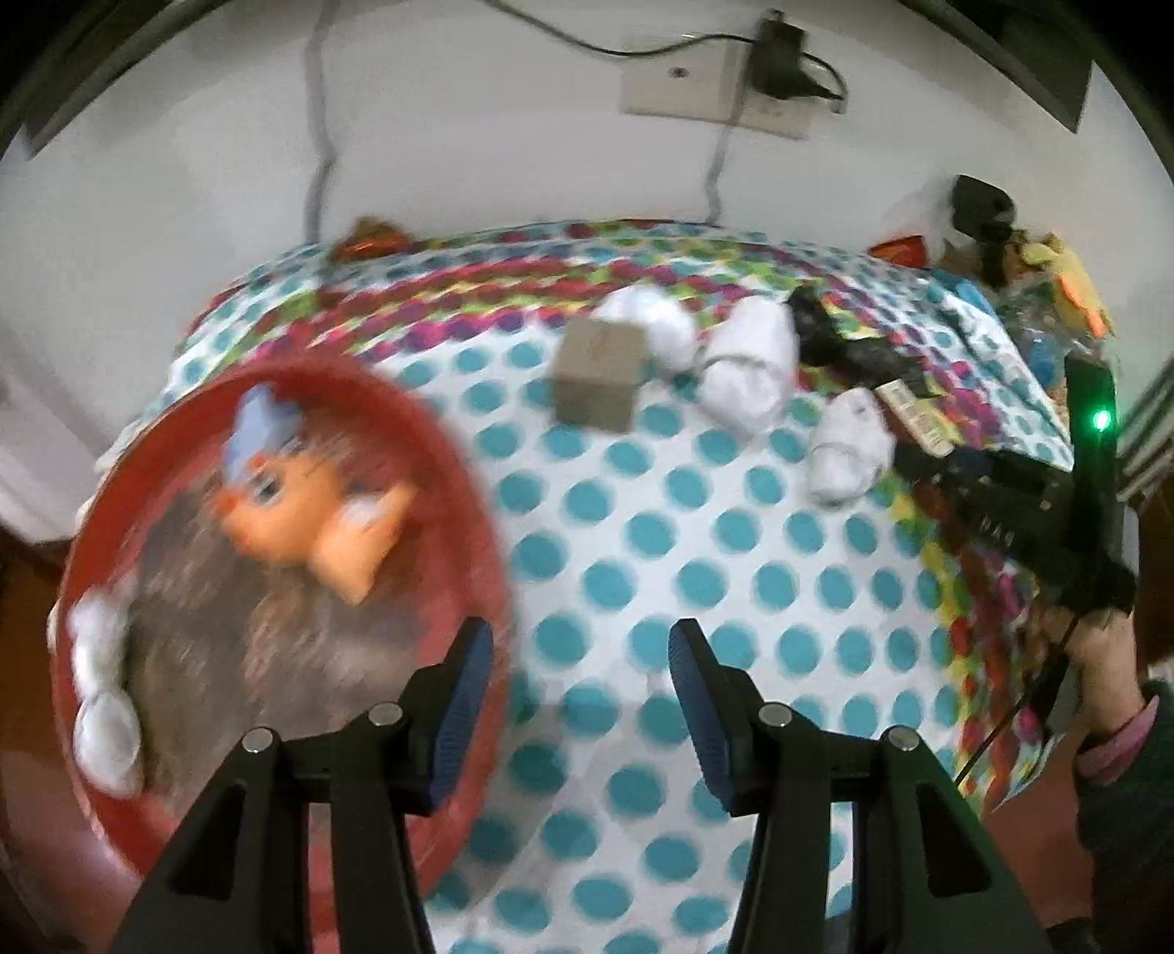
Is the width of the small brown box at (x=596, y=372) larger than 0.021m? Answer yes or no.
Answer: yes
The orange toy at (x=291, y=511) is fixed in place; which horizontal direction should the small brown box at (x=596, y=372) be shifted to reach it?
Answer: left
Someone wants to drag the orange toy at (x=291, y=511) to the white towel at (x=748, y=362). Do they drag it right or left in the picture?
Answer: right
